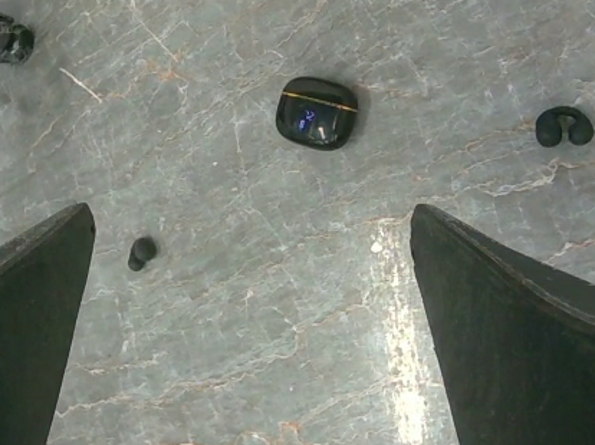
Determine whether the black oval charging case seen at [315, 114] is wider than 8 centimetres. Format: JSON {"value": false}
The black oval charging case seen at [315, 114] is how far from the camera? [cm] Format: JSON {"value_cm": 35.3}
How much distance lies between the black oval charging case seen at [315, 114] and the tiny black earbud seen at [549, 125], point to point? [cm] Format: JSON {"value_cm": 13.2}
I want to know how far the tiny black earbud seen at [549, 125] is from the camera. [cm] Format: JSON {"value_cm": 29.2}
